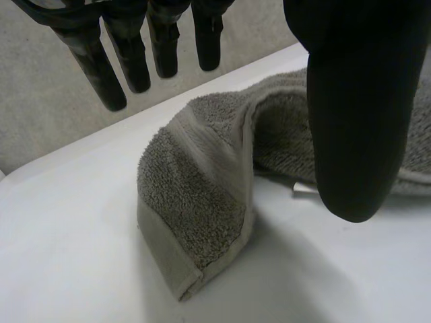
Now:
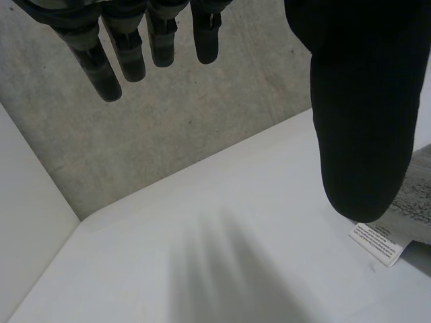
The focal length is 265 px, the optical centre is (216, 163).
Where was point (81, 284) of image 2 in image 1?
[0, 236]
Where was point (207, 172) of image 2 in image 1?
[149, 121]
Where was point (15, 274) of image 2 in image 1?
out of view
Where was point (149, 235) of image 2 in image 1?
[82, 183]
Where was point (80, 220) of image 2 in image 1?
[5, 174]
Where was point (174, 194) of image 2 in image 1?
[112, 143]
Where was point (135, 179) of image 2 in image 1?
[69, 129]
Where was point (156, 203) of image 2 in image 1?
[92, 153]
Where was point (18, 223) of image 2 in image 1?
out of view
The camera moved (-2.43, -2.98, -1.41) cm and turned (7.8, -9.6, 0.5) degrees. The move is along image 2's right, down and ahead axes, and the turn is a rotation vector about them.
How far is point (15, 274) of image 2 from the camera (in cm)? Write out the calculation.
In image 1: out of view, so can't triangulate
Depth ≈ 39.8 cm
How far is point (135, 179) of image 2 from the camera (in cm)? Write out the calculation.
In image 1: (69, 129)
Lens distortion: small
Without the rotation = (69, 129) rotated by (-7.8, 9.6, -0.5) degrees = (123, 167)
Parallax in x = 123 − 135 = -12 px
Pixels from centre = 123 − 216 = -93 px
Depth = (focal length × move right − pixels from centre × move ahead) / parallax = (265 × (-2.43) − (-93) × (-1.41)) / (-12) = (-643.95 − 131.13) / (-12) = -775.08 / (-12) = 64.6 cm
